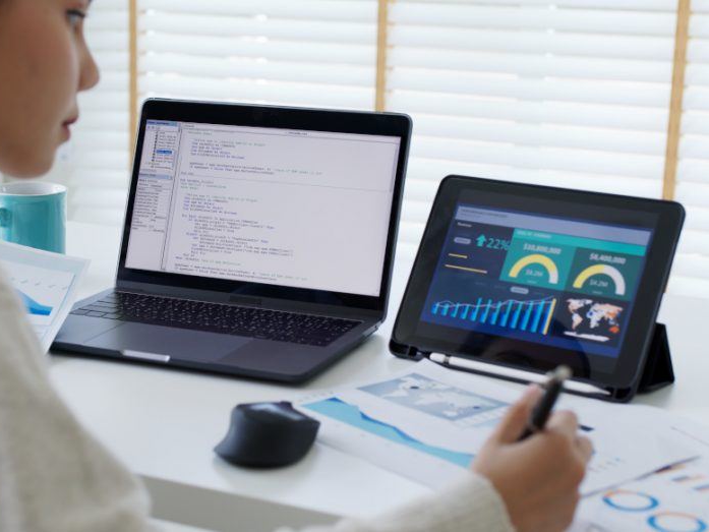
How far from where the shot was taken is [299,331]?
119 centimetres

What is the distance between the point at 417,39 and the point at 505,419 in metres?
2.06

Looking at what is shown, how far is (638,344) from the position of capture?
103 centimetres

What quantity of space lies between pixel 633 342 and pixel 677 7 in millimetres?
1697

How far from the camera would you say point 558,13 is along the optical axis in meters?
2.55

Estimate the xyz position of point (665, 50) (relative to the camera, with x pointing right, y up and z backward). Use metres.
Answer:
(0.82, 0.57, -2.48)

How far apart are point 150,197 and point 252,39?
172cm

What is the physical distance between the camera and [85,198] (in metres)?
3.13

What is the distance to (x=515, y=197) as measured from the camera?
45.1 inches

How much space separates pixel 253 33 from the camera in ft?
9.43

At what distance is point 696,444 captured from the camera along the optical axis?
3.01 ft

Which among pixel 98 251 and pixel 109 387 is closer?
pixel 109 387

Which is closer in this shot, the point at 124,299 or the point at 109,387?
the point at 109,387

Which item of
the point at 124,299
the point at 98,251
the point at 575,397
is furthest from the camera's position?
the point at 98,251

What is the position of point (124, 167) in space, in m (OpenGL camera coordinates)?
(-0.76, 0.33, -3.09)

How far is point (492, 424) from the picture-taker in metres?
0.94

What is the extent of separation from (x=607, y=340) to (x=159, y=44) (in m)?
2.28

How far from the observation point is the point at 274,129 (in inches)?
52.5

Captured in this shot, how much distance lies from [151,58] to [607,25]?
1.42m

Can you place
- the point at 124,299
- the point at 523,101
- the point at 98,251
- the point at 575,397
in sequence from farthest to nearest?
the point at 523,101 > the point at 98,251 > the point at 124,299 > the point at 575,397

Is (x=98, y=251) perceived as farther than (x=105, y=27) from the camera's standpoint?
No

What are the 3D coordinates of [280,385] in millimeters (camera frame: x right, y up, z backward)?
(-83, -133, -1051)

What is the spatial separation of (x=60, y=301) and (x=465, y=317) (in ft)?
1.65
